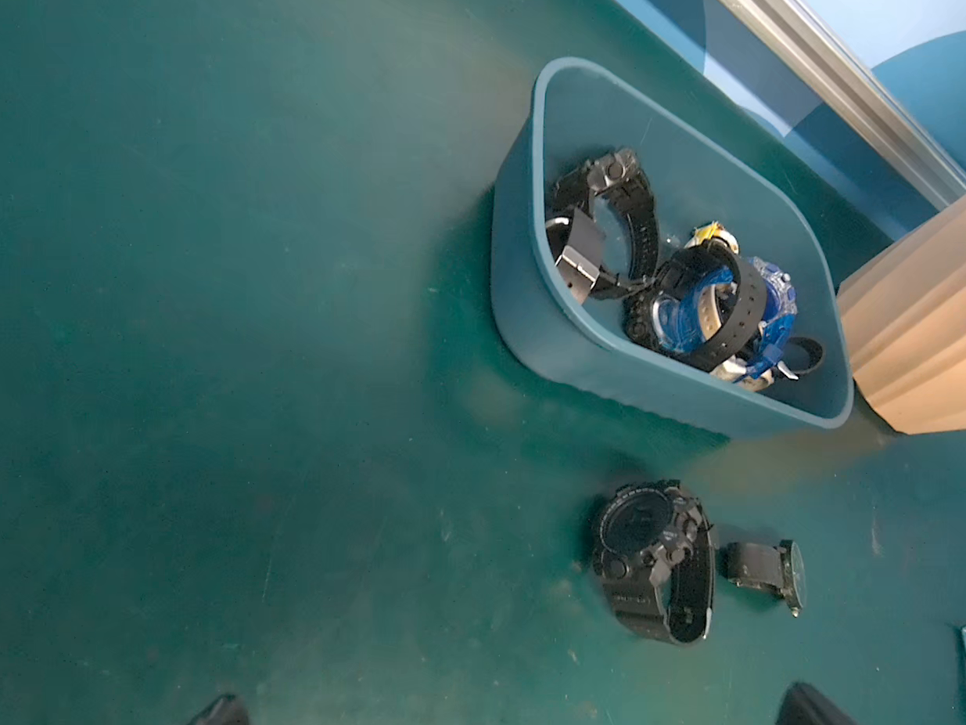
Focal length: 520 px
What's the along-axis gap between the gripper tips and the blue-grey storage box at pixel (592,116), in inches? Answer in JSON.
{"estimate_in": 10.3}
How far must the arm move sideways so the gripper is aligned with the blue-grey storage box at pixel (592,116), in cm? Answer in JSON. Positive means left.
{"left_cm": -4.3}
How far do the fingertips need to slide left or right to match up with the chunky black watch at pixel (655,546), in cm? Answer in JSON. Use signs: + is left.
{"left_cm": -6.2}
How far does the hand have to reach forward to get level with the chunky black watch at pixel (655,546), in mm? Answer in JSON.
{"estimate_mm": 113}
